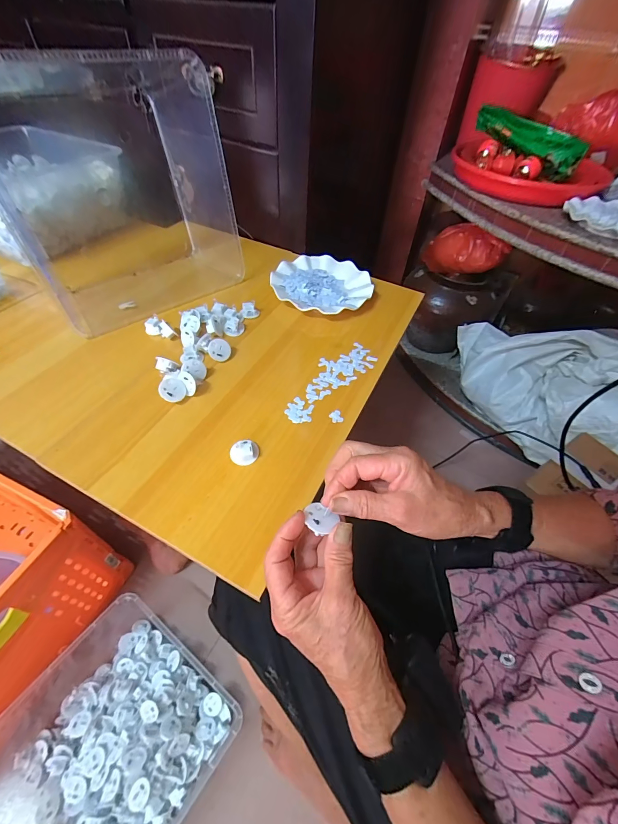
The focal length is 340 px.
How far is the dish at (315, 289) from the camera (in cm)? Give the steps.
Opposite edges: (270, 275), (374, 291)
Real size ≈ 19.7 cm
Size in the image = sqrt((374 - 270)^2 + (291 - 275)^2) = 105 px
Distance = focal length * real size / size in the image = 340 * 19.7 / 105 = 63.8 cm
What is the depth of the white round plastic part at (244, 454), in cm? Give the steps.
Opposite edges: (229, 453), (259, 453)
Real size ≈ 3.6 cm
Size in the image = 259 - 229 = 30 px
Distance = focal length * real size / size in the image = 340 * 3.6 / 30 = 40.8 cm
